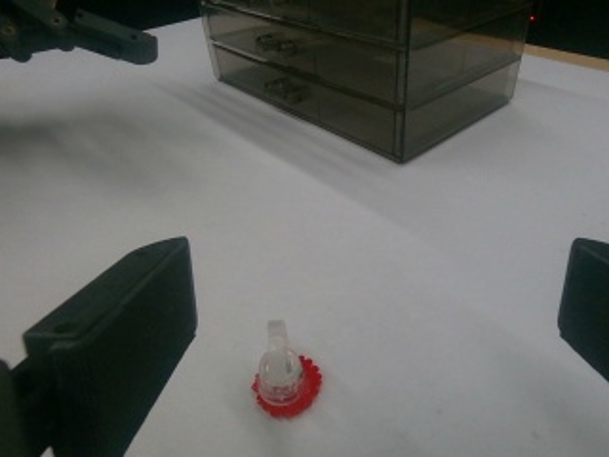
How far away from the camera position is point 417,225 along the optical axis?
210 mm

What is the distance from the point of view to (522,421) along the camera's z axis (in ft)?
0.425

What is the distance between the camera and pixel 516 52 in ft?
0.927

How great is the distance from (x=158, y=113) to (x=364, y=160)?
182mm

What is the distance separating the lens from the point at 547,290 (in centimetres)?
17.0

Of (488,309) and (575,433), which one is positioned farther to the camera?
(488,309)

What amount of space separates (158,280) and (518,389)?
127 millimetres

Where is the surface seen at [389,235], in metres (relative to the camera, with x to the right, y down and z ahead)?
(0.043, 0.003, 0.206)

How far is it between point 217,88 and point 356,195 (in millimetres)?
209

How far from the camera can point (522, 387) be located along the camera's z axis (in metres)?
0.138

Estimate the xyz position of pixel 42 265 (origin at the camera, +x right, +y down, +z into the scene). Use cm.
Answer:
(-12.7, 1.8, 20.9)

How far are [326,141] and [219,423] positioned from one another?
7.77 inches

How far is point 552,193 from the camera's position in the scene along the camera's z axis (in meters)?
0.222

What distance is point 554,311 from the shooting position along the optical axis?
0.161 meters

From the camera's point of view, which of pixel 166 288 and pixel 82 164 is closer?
pixel 166 288

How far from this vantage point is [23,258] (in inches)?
8.47

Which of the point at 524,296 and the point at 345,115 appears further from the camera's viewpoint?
the point at 345,115

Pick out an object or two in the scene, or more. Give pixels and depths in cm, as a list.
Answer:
- drawer box (377, 65): 23.1 cm
